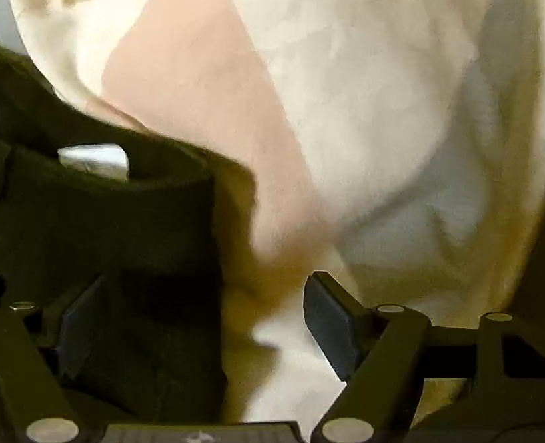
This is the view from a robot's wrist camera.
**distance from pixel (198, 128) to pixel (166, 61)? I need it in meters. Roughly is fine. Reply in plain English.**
In the real scene, pixel (198, 128) and pixel (166, 61) are separated by 0.03 meters, point to point.

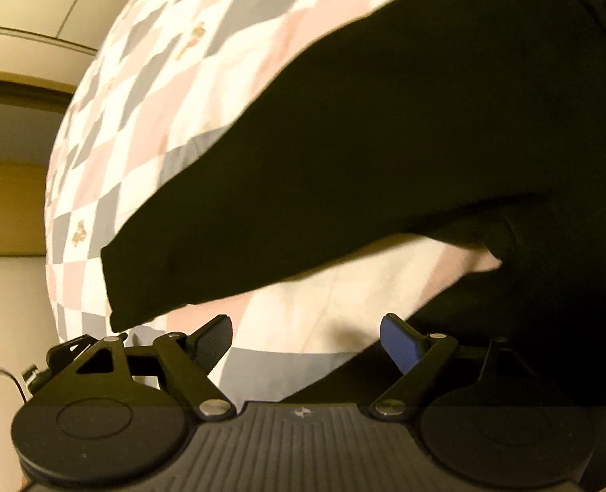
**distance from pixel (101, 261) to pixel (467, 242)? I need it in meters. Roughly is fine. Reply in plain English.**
In the real scene, pixel (101, 261) and pixel (467, 242) are separated by 0.55 meters, point to point.

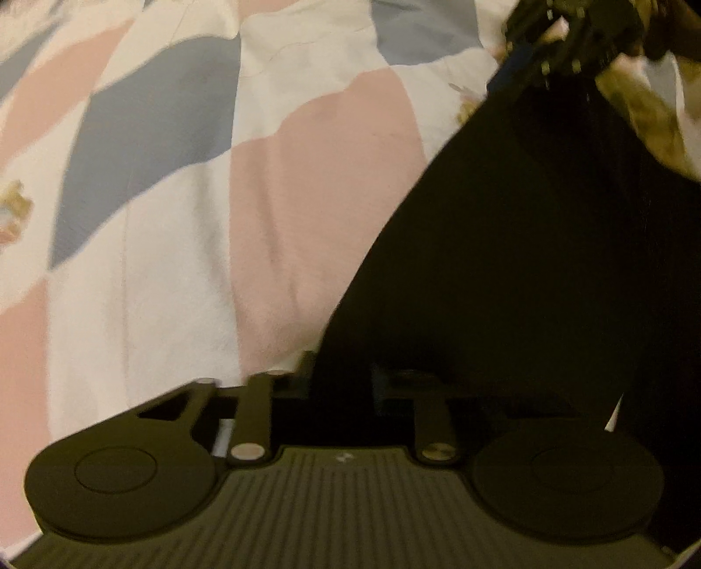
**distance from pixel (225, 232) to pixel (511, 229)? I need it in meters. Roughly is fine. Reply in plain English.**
In the real scene, pixel (225, 232) and pixel (511, 229) are separated by 0.15 meters, point to point.

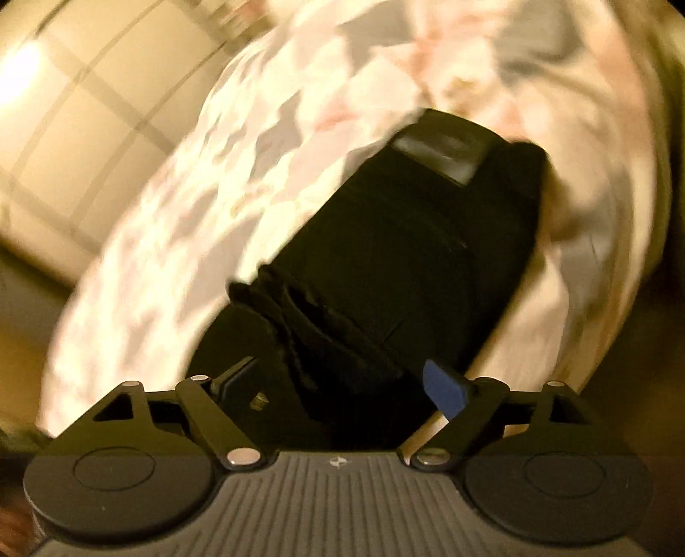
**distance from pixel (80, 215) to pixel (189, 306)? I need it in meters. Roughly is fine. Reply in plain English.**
In the real scene, pixel (80, 215) and pixel (189, 306) are separated by 1.96 meters, point to point.

